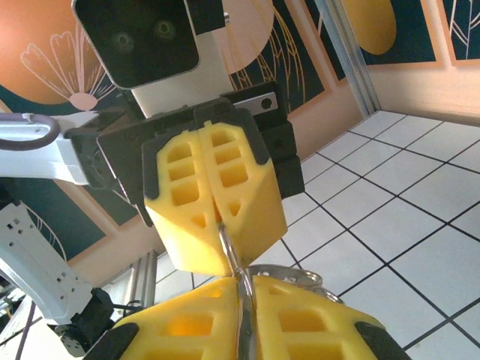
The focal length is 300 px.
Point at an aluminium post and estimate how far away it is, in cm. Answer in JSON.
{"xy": [346, 56], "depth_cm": 74.9}
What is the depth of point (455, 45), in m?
0.499
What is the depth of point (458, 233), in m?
0.382
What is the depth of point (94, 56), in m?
0.646
